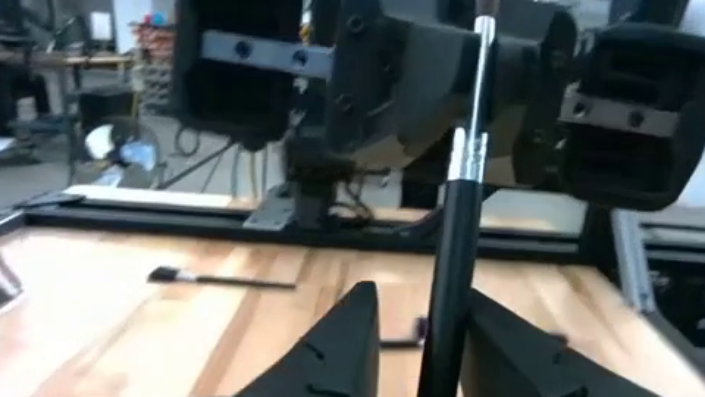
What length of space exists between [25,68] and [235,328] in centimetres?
414.9

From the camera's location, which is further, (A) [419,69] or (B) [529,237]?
(B) [529,237]

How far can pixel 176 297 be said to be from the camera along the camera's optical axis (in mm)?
459

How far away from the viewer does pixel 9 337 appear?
38.5 centimetres

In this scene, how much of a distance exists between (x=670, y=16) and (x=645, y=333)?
13.29 inches

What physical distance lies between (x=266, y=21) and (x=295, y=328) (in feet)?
0.988

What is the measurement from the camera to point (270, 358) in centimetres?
37.6

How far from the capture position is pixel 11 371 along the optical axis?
34.6cm

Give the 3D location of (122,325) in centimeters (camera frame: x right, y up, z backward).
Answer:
(-19.5, -10.8, -40.8)

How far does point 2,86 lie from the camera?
3.637 meters

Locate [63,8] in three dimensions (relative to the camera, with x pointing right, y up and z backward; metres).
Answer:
(-2.355, 1.551, -4.066)

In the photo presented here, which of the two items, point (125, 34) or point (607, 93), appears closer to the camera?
point (607, 93)

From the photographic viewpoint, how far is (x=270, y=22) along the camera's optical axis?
176 millimetres

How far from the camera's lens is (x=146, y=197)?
0.691 metres

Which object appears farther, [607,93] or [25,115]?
[25,115]

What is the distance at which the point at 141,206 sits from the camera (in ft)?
2.134

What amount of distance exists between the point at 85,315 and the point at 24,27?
13.535ft

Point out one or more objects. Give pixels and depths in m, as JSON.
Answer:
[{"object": "slim black brush", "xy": [450, 249], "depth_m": 0.091}]
